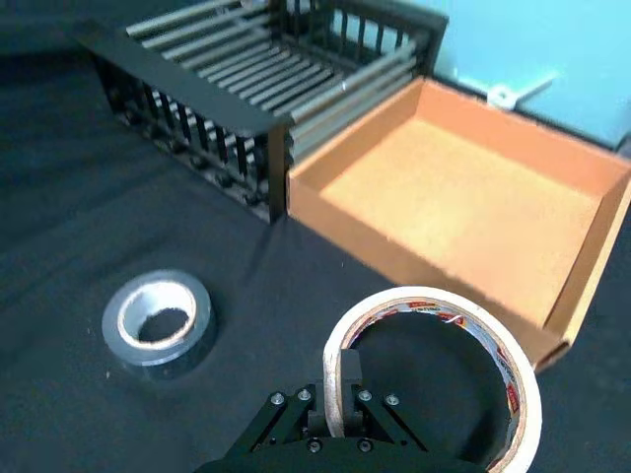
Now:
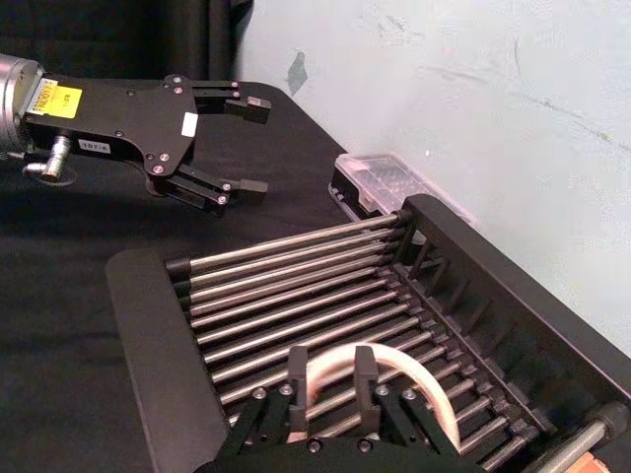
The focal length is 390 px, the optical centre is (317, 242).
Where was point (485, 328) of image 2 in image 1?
[354, 43]
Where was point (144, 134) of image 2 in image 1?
out of view
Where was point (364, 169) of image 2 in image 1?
out of view
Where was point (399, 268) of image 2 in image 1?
[287, 35]
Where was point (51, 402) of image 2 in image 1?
[69, 160]
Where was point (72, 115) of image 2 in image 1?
out of view
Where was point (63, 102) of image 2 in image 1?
out of view
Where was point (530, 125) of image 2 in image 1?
out of view
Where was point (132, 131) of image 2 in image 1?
out of view
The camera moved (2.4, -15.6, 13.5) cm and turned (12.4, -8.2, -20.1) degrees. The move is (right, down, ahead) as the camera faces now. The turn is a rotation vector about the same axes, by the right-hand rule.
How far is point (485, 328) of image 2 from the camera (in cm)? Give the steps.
In image 1: (354, 43)
Lens distortion: small
Without the rotation = (354, 43) rotated by (-12.4, 8.2, 20.1) degrees = (455, 166)
Shift in y = 166 − 328 = -162 px
Pixels from centre = 166 − 242 = -76 px
Depth = (focal length × move down − pixels from centre × move ahead) ÷ shift = (390 × (-15.6) − (-76) × 13.5) ÷ (-162) = (-6084 − (-1026)) ÷ (-162) = -5058 ÷ (-162) = 31.2 cm
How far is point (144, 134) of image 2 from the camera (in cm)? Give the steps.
In image 1: out of view, so can't triangulate
Estimated depth ≈ 24.2 cm
